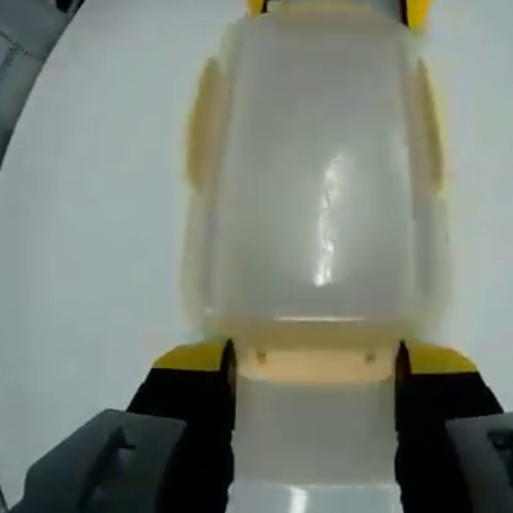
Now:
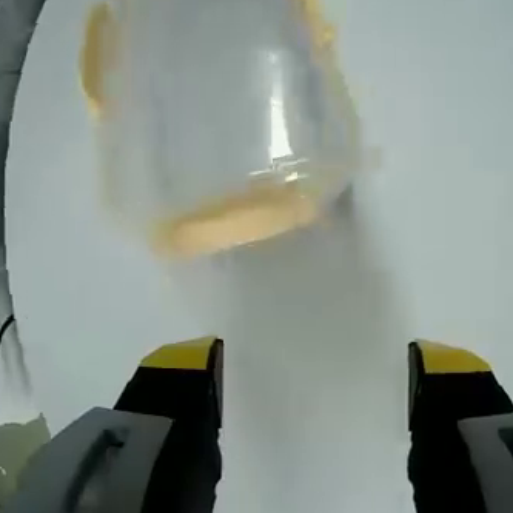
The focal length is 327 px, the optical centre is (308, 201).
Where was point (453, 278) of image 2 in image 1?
out of view
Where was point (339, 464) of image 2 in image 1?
out of view
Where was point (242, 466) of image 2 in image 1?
out of view
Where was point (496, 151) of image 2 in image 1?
out of view
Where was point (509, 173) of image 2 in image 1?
out of view
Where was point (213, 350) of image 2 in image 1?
on the gripper
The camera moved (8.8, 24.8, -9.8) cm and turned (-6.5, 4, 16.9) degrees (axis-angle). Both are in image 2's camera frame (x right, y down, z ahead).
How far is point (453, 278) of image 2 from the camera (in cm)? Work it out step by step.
Match in image 1: out of view, so can't triangulate
Depth ≈ 17.6 cm
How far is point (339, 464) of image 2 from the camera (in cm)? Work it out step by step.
Match in image 1: out of view, so can't triangulate
Depth ≈ 15.3 cm
